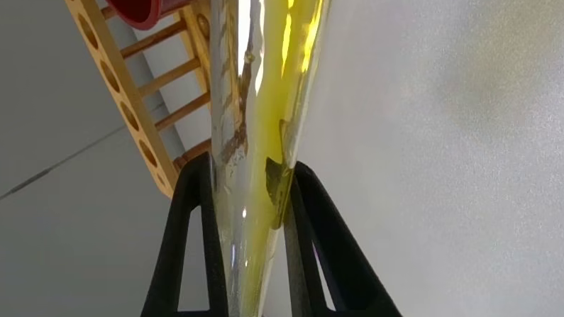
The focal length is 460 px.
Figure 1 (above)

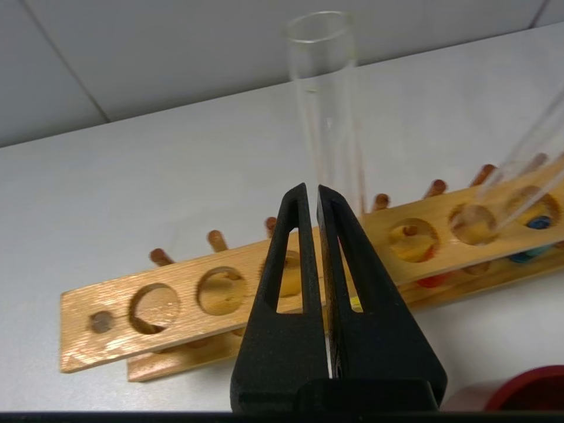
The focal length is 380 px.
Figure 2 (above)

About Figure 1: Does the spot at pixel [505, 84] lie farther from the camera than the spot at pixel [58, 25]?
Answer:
no
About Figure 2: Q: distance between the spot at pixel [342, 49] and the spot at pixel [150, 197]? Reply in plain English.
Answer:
Between the spot at pixel [342, 49] and the spot at pixel [150, 197], the distance is 8.0 inches.
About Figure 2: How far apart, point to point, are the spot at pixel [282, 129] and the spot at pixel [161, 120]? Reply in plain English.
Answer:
From the spot at pixel [282, 129] to the spot at pixel [161, 120] it is 4.3 inches.
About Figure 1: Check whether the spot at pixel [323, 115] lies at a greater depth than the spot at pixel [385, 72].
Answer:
yes
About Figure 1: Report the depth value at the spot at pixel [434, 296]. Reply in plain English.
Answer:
The distance from the camera to the spot at pixel [434, 296] is 11.5 inches.
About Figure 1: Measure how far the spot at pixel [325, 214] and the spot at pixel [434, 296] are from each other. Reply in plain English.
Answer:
Measured point to point, the spot at pixel [325, 214] and the spot at pixel [434, 296] are 8.5 inches apart.
